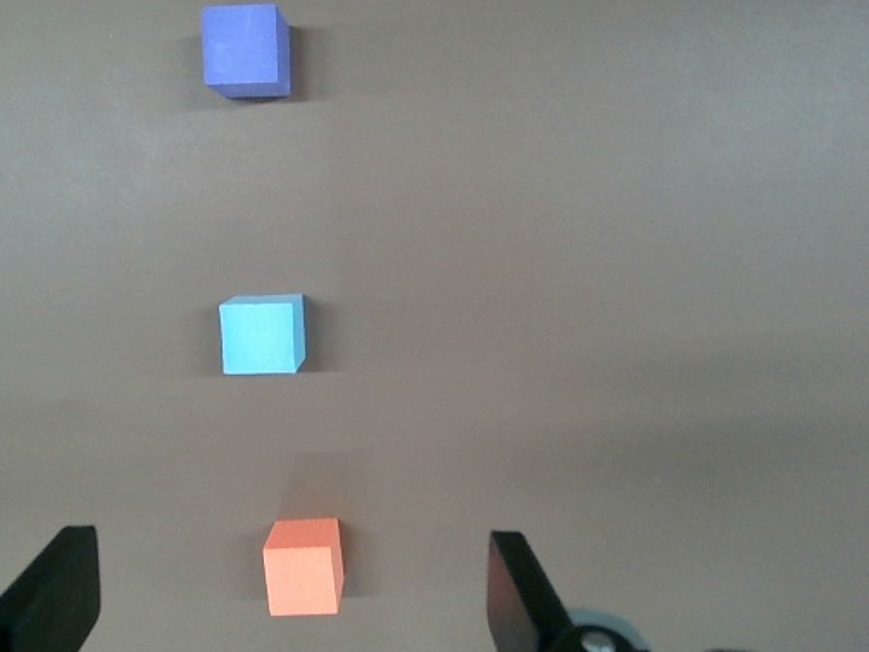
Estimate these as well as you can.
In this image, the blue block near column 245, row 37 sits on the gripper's left.
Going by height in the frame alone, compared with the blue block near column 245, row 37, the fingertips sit lower.
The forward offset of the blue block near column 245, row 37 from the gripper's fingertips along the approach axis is 15.1 inches.
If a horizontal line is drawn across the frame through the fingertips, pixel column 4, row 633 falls below it.
